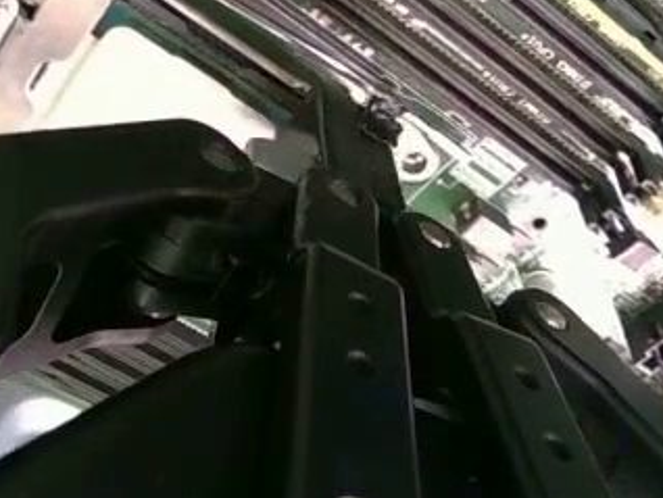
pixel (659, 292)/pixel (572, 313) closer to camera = Pixel (572, 313).
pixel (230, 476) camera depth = 7.3 centimeters.
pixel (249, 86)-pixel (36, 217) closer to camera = Pixel (36, 217).
